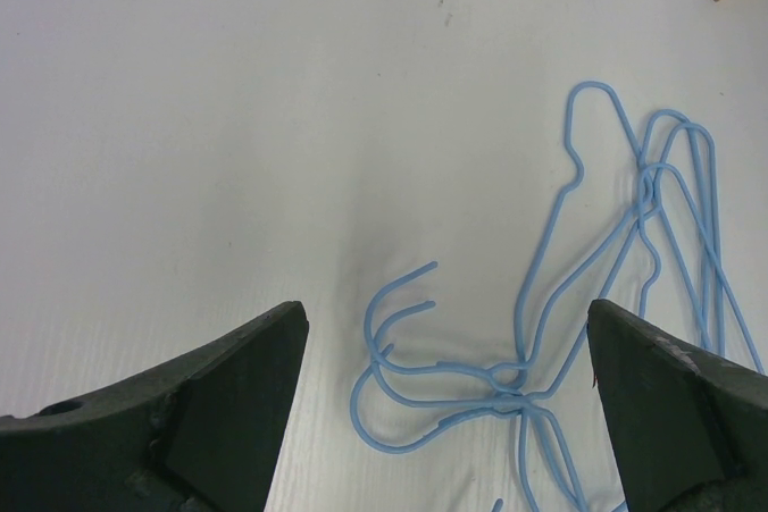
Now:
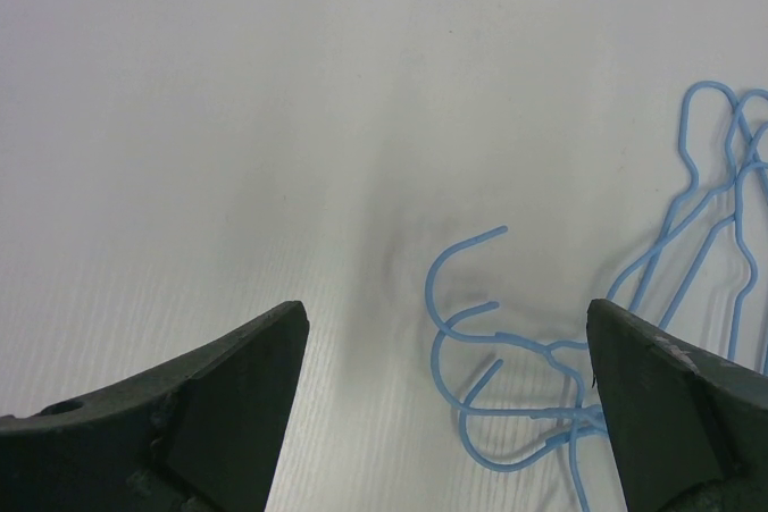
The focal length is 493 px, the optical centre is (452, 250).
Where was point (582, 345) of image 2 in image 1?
[517, 366]
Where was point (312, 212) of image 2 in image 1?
[245, 262]
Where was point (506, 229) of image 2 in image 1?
[436, 265]
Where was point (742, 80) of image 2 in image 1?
[651, 93]
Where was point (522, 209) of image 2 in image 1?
[452, 238]
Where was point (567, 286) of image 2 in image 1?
[503, 309]
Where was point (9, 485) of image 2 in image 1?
on the gripper
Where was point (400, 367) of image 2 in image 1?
[344, 406]
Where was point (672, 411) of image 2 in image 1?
on the gripper
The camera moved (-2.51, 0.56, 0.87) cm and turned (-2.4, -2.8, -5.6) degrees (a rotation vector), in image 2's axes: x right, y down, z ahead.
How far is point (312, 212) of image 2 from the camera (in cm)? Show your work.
In image 1: (245, 262)
Lens distortion: small
Without the rotation = (245, 262) rotated by (2.4, 2.8, 5.6) degrees = (273, 223)
Parallax in x = 273 − 312 = -39 px
Pixels from centre = 273 − 452 = -179 px
Depth = (focal length × move right − pixels from centre × move ahead) / parallax = (493 × (-2.51) − (-179) × 0.87) / (-39) = (-1237.43 − (-155.73)) / (-39) = -1081.7 / (-39) = 27.7 cm
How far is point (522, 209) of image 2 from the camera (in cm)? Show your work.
In image 1: (452, 238)
Lens distortion: small
Without the rotation = (452, 238) rotated by (2.4, 2.8, 5.6) degrees = (478, 219)
Parallax in x = 478 − 522 = -44 px
Pixels from centre = 478 − 452 = 26 px
Depth = (focal length × move right − pixels from centre × move ahead) / parallax = (493 × (-2.51) − 26 × 0.87) / (-44) = (-1237.43 − 22.62) / (-44) = -1260.05 / (-44) = 28.6 cm
